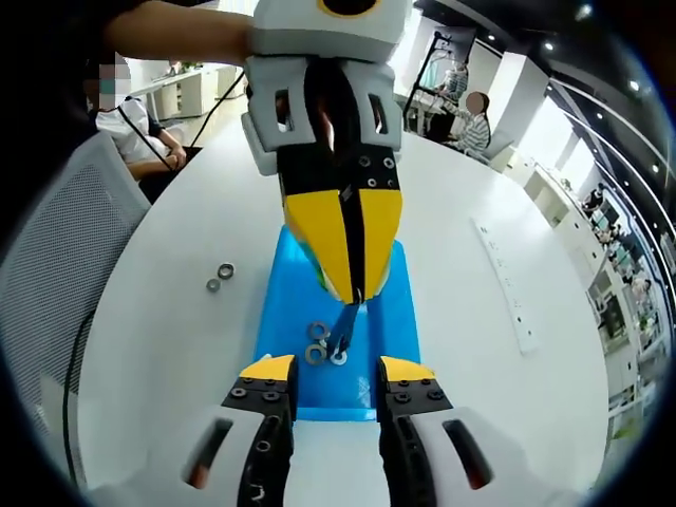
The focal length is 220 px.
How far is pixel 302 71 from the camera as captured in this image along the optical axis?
82 millimetres

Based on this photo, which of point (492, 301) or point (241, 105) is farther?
point (241, 105)

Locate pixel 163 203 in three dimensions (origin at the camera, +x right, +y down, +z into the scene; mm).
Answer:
(-270, -84, 256)

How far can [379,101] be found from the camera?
0.094 m

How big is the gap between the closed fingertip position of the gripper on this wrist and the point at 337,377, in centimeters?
6.9

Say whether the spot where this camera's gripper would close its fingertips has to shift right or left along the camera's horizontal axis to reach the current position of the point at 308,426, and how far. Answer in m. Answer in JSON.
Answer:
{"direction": "left", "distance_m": 0.030}

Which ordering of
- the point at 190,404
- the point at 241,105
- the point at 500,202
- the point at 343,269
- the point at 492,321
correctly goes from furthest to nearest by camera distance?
the point at 241,105 → the point at 500,202 → the point at 492,321 → the point at 190,404 → the point at 343,269

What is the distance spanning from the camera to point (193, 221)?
25.0cm

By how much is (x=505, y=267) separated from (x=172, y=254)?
0.525m

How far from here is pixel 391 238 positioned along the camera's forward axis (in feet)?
0.303

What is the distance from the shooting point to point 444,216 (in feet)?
1.243

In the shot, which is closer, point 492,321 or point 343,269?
point 343,269

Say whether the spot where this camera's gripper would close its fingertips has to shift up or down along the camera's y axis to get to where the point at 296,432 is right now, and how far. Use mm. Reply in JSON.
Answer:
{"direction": "down", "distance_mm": 83}

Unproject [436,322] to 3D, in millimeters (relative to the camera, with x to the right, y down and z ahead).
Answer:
(114, 75, 236)

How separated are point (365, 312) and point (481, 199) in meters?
0.478

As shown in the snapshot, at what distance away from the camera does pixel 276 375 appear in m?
0.086

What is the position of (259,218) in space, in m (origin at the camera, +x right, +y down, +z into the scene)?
(-0.105, -0.053, 0.277)

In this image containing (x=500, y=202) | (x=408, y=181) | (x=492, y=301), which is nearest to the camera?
(x=492, y=301)

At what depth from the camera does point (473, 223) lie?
0.394m

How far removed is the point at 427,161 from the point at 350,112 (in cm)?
54.1

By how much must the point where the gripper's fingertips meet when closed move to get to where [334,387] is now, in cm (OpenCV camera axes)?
(-0.9, 5.1, 4.6)

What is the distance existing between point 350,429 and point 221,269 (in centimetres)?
20.4

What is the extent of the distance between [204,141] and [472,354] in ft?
8.523

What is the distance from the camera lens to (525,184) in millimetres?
2025

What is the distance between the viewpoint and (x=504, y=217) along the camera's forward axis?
18.39 inches

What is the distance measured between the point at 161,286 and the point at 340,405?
0.720 feet

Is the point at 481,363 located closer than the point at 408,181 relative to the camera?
Yes
